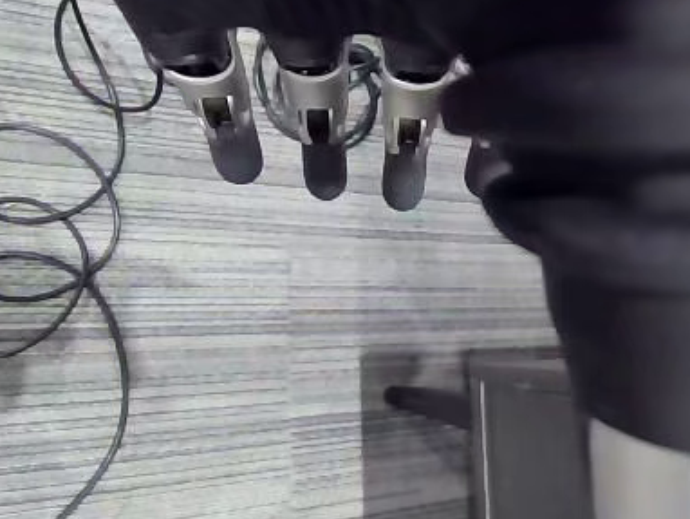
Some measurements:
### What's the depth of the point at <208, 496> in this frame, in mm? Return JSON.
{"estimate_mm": 594}

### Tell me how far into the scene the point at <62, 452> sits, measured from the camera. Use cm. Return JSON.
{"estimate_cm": 55.1}

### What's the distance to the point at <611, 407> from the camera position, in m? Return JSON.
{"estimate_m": 0.059}

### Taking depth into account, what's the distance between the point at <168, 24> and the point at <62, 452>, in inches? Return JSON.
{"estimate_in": 22.2}

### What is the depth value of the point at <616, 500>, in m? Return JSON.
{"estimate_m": 0.061}

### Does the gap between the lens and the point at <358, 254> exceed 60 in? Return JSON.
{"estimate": false}

